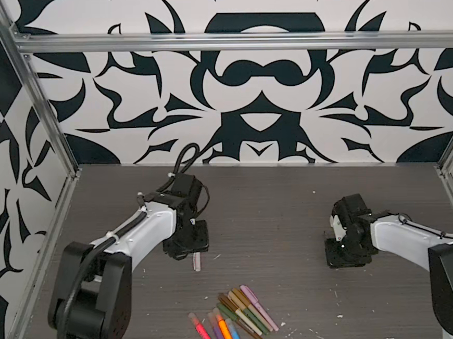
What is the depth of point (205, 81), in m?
1.05
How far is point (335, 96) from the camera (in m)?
1.09
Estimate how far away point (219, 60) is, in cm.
101.5
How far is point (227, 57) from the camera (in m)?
1.01
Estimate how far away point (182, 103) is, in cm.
110.8
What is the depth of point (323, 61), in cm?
101.9
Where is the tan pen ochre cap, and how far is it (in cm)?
(234, 289), 95.5 cm
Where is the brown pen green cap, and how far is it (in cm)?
(230, 315), 91.5 cm
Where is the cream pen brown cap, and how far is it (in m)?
(222, 297), 0.943 m
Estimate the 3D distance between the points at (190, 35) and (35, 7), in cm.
35.3
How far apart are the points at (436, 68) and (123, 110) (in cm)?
85.1
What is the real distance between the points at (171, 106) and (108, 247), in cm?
66.2
